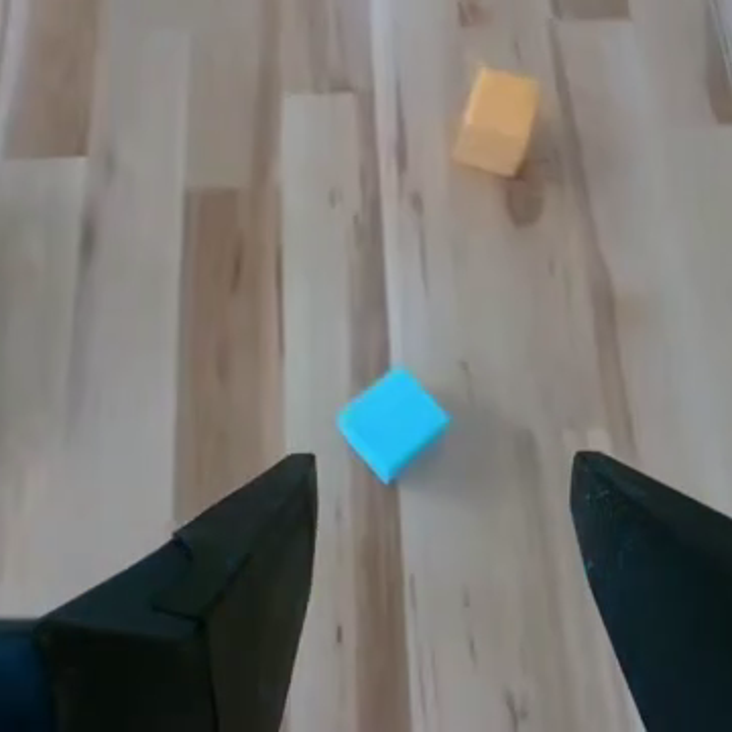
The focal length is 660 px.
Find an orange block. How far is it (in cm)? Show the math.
Pixel: (495, 139)
Endpoints: (484, 170), (513, 75)
Apparent size = √((513 − 484)² + (170 − 75)²) = 99 px
Actual size ≈ 4.1 cm
Distance from the camera = focal length × actual size ÷ apparent size = 660 × 4.1 ÷ 99 = 27.3 cm
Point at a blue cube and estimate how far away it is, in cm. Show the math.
Pixel: (395, 419)
Endpoints: (358, 453), (426, 391)
Apparent size = √((426 − 358)² + (453 − 391)²) = 92 px
Actual size ≈ 3.3 cm
Distance from the camera = focal length × actual size ÷ apparent size = 660 × 3.3 ÷ 92 = 23.7 cm
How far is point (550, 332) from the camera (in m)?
0.281
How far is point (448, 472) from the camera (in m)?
0.264
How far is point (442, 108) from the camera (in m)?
0.310
